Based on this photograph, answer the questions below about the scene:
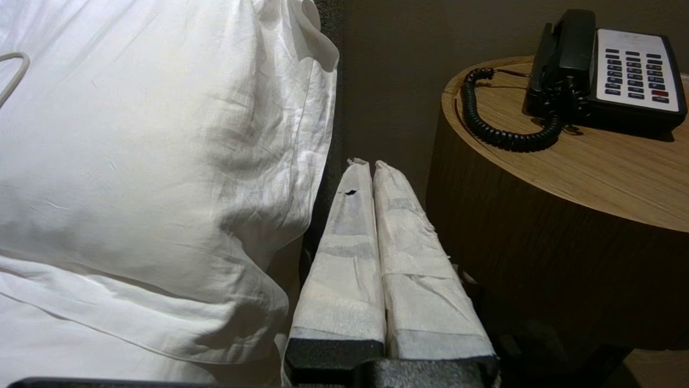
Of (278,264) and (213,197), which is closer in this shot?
(213,197)

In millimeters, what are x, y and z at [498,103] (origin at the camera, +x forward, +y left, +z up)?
(492, -195, 114)

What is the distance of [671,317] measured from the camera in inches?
13.87

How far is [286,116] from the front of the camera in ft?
1.382

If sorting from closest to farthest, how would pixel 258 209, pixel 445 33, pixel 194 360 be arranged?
pixel 194 360
pixel 258 209
pixel 445 33

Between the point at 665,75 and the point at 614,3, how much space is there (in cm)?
26.3

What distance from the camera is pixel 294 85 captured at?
1.408 ft

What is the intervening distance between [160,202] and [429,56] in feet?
1.959

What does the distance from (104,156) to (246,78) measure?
5.47 inches

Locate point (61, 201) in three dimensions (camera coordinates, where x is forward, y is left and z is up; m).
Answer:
(0.268, 0.200, -0.005)

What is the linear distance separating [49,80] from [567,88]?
503mm

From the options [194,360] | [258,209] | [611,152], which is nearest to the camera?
[194,360]

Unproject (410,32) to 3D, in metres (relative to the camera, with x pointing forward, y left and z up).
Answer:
(0.699, -0.119, 0.291)

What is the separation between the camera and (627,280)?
1.124 feet

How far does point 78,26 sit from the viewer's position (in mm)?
363

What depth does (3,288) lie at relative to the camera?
26.6 centimetres

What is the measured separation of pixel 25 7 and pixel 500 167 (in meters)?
0.507

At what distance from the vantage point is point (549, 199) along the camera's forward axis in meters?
0.345

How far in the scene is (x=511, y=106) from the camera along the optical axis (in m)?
0.486

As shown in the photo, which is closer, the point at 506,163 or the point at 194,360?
the point at 194,360

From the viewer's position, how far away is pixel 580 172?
0.381m

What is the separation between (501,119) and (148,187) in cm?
38.1
